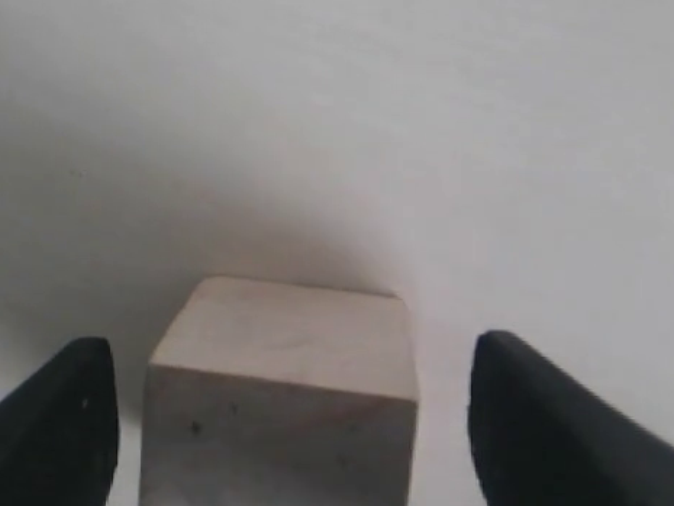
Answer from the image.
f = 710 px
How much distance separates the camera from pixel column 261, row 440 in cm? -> 10.6 cm
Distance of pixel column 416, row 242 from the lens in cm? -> 13.8 cm
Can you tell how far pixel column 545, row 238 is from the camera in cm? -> 13.6 cm
